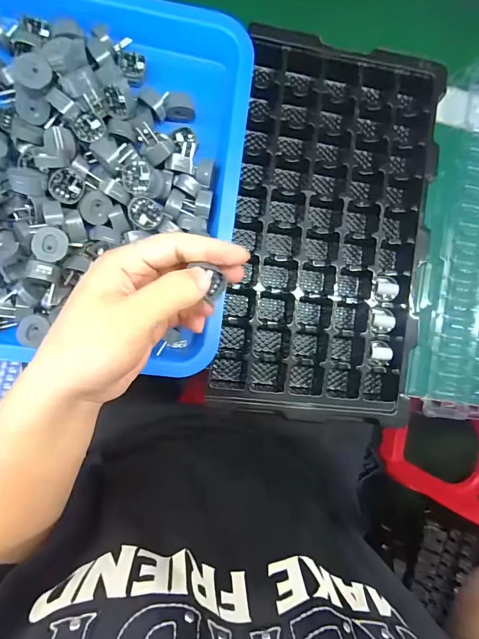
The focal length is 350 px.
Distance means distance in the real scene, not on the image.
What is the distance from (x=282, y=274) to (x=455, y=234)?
187 mm

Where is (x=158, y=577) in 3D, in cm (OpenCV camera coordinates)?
(-4.9, 15.7, 21.3)

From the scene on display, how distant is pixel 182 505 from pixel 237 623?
9.0 centimetres

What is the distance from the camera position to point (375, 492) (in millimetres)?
1153

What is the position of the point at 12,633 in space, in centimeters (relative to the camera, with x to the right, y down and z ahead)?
(-11.9, 16.4, 18.3)

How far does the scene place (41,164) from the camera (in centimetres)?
28.0

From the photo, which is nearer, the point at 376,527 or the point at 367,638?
the point at 367,638

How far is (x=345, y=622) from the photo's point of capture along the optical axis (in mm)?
217

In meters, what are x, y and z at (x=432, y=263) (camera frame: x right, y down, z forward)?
(0.203, -0.059, 0.369)

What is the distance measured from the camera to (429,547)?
91.2 centimetres

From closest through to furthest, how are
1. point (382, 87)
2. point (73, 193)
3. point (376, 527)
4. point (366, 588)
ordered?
point (366, 588) → point (73, 193) → point (382, 87) → point (376, 527)

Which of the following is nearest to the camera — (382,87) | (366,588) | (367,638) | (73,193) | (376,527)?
(367,638)

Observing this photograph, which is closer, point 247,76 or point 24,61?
point 24,61

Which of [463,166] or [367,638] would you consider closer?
[367,638]

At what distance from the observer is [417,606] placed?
27.8 cm

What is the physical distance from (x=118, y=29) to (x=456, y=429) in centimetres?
134.2

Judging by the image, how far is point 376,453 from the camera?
1085 mm

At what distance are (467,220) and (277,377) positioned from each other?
25.7cm

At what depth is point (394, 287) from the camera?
1.161ft

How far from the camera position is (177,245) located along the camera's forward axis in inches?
8.83

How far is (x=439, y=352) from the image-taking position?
368 mm

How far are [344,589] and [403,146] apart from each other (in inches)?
15.59

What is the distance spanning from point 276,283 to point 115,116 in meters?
0.211
